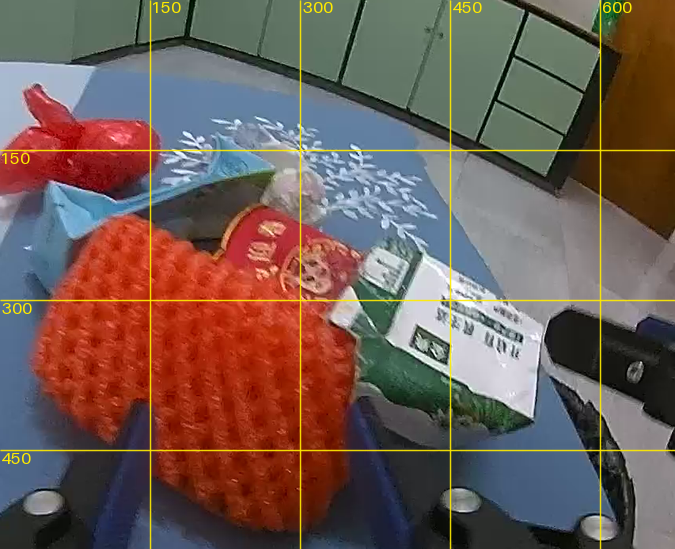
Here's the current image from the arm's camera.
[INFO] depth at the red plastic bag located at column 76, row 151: 222 mm
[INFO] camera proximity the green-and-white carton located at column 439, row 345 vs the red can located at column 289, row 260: the green-and-white carton
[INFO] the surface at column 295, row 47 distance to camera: 2242 mm
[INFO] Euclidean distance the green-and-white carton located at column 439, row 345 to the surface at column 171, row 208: 123 mm
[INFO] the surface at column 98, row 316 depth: 133 mm
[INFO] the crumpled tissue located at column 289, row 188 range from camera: 243 mm
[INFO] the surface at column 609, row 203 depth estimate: 2493 mm
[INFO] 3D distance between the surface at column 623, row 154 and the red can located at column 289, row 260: 2825 mm
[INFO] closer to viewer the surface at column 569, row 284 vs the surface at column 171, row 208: the surface at column 171, row 208
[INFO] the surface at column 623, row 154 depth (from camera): 2361 mm
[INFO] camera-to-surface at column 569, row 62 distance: 1825 mm
